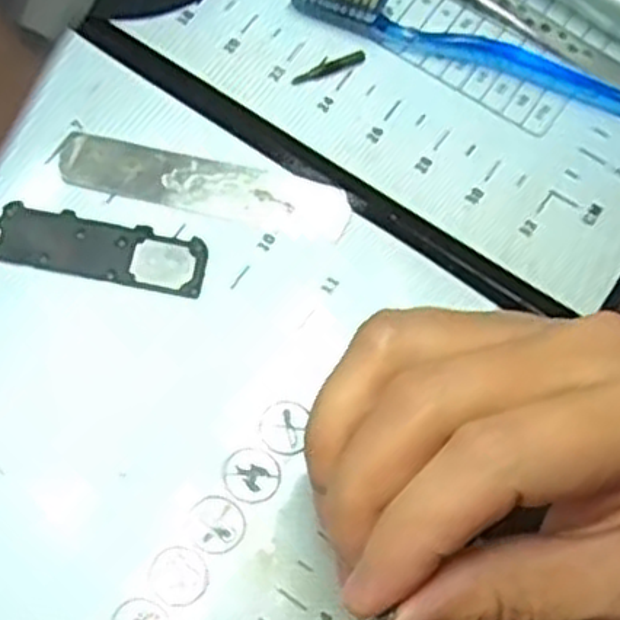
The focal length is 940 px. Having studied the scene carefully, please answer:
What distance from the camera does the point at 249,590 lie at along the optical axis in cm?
26.4

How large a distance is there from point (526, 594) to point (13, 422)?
5.93 inches

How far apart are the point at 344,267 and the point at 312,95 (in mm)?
65

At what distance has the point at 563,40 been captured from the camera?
1.117 feet

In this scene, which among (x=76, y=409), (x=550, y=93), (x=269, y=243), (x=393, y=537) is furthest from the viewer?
(x=550, y=93)

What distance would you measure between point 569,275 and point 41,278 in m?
0.167

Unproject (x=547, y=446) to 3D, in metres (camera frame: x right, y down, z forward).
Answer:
(0.050, 0.029, 0.205)

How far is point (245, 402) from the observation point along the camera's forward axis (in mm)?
284

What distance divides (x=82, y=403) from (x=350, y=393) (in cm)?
9.0

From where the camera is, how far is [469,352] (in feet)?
0.753

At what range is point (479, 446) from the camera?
20.4 centimetres

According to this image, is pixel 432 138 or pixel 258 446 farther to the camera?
pixel 432 138

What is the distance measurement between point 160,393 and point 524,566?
0.118 metres

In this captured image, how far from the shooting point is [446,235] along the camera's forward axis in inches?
12.34

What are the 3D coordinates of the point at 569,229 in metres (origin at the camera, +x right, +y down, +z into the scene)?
(0.084, -0.026, 0.317)

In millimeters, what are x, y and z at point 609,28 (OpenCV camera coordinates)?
(102, -96, 340)

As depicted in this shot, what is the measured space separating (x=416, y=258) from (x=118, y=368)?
0.333 ft

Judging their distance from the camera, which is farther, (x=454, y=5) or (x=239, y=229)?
(x=454, y=5)

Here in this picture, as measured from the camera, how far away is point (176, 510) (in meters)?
0.268

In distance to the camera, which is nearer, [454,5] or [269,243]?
[269,243]

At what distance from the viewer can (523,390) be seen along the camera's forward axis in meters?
0.221

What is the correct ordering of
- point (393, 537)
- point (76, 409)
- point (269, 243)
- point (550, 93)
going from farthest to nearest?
point (550, 93), point (269, 243), point (76, 409), point (393, 537)

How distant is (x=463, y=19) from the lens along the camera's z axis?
34.4cm
